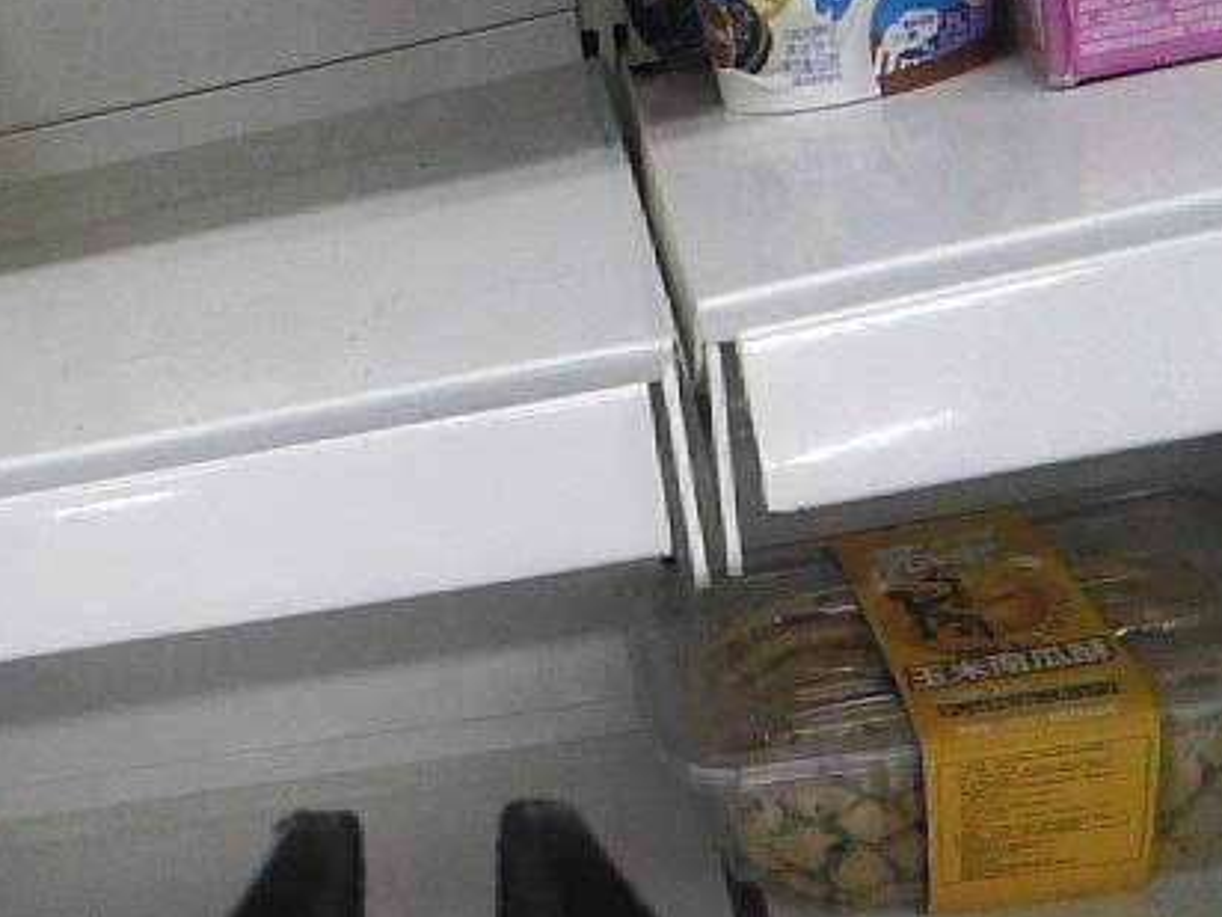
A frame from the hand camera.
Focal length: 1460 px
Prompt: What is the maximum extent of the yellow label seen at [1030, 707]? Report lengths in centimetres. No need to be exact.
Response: about 15 cm

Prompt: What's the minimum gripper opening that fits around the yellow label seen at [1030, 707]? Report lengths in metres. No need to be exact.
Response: about 0.07 m

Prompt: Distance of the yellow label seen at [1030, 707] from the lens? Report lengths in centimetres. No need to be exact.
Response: about 47 cm

